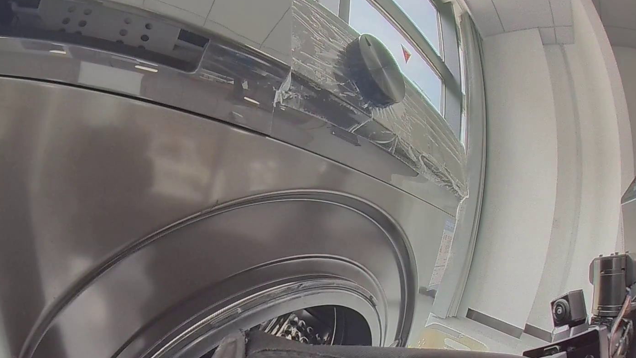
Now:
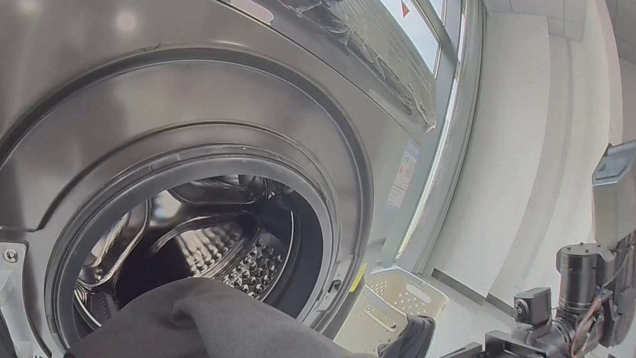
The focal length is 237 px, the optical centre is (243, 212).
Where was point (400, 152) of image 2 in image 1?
[439, 233]
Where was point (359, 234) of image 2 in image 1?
[403, 321]
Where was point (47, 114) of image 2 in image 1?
[95, 282]
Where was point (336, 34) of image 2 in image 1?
[384, 144]
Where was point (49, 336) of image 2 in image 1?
out of view
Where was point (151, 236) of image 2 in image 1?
hidden
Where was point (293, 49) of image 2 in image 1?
[346, 174]
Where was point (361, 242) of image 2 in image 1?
[405, 327]
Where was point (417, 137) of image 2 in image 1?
[453, 212]
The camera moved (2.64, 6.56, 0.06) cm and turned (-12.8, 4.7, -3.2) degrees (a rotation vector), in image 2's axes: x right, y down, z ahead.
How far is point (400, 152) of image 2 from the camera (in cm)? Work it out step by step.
In image 1: (439, 233)
Lens distortion: too large to triangulate
Depth by eye ≈ 29.2 cm
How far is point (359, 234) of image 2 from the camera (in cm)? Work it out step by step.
In image 1: (403, 321)
Lens distortion: too large to triangulate
Depth by eye ≈ 31.8 cm
